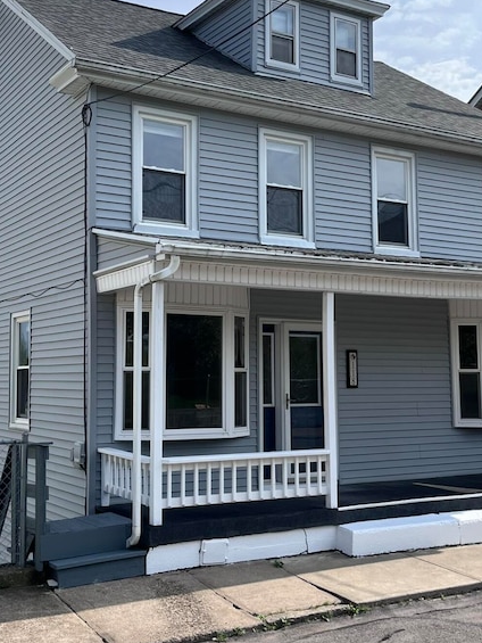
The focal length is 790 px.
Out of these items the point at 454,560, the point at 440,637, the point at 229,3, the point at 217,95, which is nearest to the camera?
the point at 440,637

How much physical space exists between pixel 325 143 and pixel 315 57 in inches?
74.6

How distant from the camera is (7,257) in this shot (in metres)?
12.0

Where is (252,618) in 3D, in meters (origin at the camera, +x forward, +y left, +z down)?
(6.31, -0.09, 2.33)

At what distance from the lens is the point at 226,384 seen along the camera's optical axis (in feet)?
32.5

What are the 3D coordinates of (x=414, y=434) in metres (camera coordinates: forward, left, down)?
(12.10, -2.61, 1.69)

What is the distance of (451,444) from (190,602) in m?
6.88

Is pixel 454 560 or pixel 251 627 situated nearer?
pixel 251 627

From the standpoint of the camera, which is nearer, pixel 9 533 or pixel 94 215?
pixel 94 215

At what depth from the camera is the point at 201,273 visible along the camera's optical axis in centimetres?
785

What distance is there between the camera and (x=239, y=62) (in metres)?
11.9

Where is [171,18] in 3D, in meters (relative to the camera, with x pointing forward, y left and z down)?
(13.50, 1.22, -5.29)

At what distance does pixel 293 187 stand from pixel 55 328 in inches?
150

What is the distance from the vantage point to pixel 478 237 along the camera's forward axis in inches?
506

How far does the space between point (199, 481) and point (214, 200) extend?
357 centimetres

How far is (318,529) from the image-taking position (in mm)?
8606

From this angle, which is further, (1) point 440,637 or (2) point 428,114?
(2) point 428,114

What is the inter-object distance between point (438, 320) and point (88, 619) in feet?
25.9

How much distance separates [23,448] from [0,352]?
517cm

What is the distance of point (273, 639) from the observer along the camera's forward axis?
5984 mm

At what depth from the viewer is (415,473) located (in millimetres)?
11974

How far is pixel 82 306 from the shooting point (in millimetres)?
9330

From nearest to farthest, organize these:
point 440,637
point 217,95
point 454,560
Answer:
1. point 440,637
2. point 454,560
3. point 217,95
